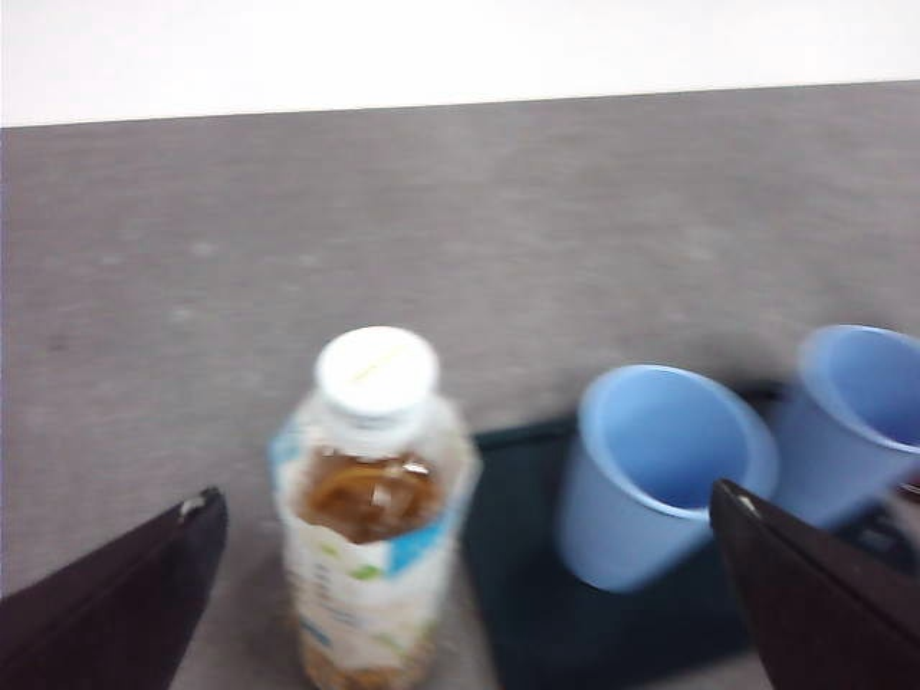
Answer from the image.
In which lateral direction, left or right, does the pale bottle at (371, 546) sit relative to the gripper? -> left
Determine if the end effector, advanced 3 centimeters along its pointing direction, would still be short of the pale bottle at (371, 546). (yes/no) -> yes
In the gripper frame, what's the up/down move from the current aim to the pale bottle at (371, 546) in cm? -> 5.3 centimeters down
